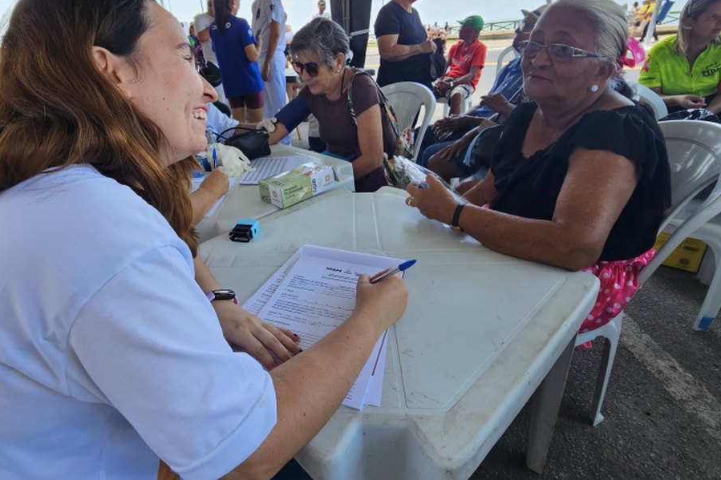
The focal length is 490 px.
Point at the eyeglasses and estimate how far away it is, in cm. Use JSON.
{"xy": [556, 51], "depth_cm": 91.7}
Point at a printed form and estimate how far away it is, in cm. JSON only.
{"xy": [323, 306], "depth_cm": 66.9}
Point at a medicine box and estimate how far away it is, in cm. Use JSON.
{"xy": [297, 184], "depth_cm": 97.6}
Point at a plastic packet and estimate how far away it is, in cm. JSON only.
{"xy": [419, 174], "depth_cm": 98.1}
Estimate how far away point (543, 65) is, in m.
0.941
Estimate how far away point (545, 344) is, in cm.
58.7
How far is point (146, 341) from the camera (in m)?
0.404
